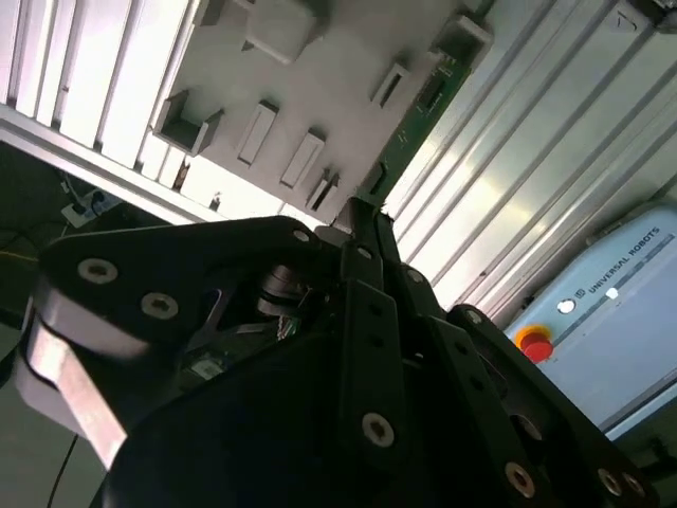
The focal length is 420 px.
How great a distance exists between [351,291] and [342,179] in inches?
11.97

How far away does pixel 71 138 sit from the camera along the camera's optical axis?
388 millimetres

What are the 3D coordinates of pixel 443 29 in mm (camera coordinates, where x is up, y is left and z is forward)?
(172, -82, 320)

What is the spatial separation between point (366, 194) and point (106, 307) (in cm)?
11.3

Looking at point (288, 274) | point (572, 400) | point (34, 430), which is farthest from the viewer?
point (34, 430)

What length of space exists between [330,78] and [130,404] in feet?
1.07

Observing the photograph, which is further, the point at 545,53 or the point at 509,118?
the point at 509,118

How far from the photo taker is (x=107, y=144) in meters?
0.39

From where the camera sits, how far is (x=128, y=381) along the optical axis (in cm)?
6.8

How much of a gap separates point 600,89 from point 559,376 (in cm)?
30.3

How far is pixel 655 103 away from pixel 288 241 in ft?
1.28

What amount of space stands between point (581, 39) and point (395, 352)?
0.36 m

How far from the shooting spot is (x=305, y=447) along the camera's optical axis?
63 mm

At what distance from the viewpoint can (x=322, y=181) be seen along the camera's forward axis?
369 mm

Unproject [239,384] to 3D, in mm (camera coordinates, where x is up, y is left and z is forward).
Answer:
(-22, 16, 68)

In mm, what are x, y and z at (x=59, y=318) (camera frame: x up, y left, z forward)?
(-11, 45, 67)

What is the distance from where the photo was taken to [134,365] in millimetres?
68

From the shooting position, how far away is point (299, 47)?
0.689 feet

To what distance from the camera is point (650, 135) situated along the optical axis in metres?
0.36

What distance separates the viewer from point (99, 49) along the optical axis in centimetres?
34.8

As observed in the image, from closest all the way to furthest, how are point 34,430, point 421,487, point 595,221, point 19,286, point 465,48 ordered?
point 421,487, point 465,48, point 595,221, point 34,430, point 19,286

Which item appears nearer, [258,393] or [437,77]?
[258,393]
